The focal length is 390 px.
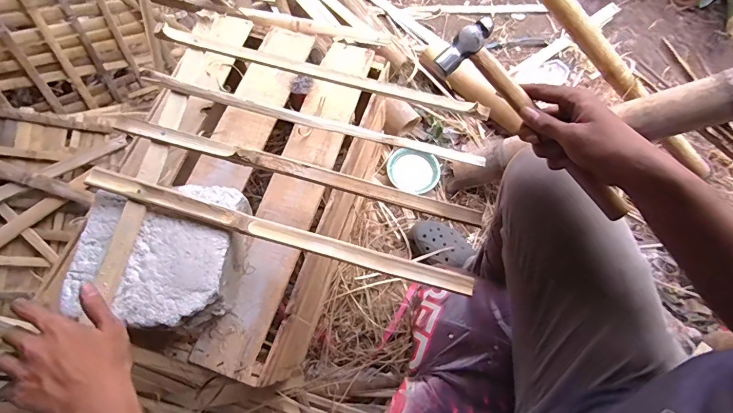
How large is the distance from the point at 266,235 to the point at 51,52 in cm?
88.1

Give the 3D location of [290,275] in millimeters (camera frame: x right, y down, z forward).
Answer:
(-116, 104, 588)

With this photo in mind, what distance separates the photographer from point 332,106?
68.7 cm

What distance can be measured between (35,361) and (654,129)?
100.3 centimetres

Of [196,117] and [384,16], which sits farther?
[384,16]

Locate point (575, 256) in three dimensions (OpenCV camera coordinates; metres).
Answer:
(0.253, 0.060, 0.470)

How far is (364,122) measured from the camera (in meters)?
0.71

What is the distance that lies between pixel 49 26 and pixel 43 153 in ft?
1.03

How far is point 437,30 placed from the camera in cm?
119.5

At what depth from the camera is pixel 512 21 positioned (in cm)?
119.2

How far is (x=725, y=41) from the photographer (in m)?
1.13

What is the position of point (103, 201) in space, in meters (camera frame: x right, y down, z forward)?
(-0.356, -0.007, 0.525)

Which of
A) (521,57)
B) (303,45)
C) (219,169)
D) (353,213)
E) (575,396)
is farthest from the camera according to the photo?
(521,57)

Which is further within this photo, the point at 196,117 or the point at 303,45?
the point at 303,45

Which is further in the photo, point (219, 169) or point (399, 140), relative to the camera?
point (219, 169)

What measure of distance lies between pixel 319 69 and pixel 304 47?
0.18m

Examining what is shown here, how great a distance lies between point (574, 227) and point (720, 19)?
116.5 cm

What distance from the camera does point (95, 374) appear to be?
37.1 centimetres

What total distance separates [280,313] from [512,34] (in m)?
1.08

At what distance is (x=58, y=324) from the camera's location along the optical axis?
1.285 feet

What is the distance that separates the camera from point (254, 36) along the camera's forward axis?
746mm

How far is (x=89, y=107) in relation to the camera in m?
1.04

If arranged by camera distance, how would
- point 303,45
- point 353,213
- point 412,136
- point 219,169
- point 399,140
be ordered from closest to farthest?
point 399,140 → point 219,169 → point 303,45 → point 353,213 → point 412,136
